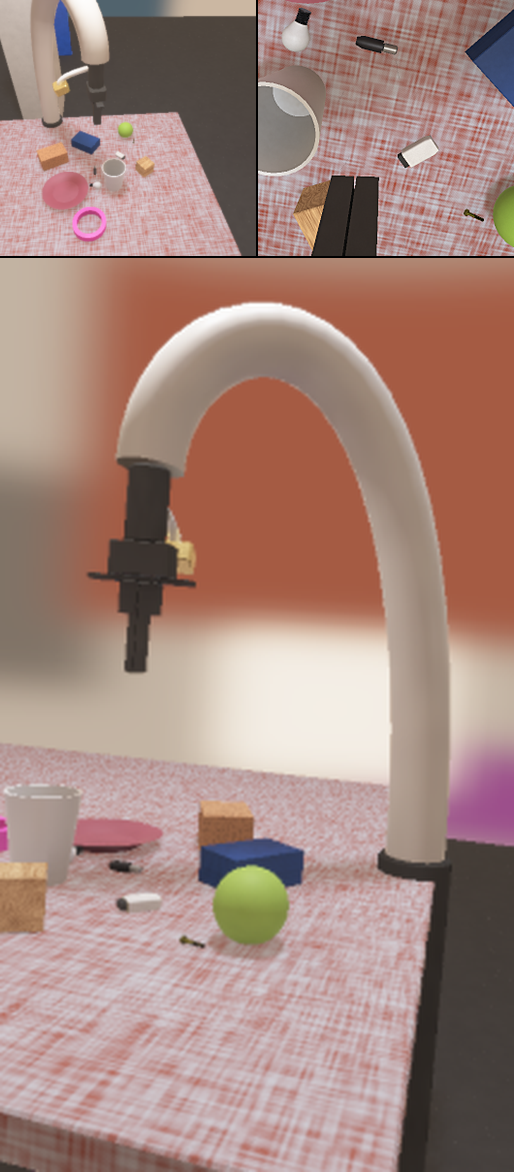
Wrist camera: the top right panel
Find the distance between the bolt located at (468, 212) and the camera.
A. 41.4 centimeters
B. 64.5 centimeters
A
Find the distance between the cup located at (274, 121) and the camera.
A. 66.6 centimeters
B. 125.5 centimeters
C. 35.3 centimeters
C
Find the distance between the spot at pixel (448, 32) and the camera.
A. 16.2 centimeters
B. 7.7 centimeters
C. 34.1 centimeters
C
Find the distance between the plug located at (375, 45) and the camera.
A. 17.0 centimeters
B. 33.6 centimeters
B
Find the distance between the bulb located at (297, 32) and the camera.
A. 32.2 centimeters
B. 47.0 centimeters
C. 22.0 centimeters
A
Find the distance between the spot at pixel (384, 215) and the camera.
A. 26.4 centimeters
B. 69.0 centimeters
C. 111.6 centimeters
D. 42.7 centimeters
D
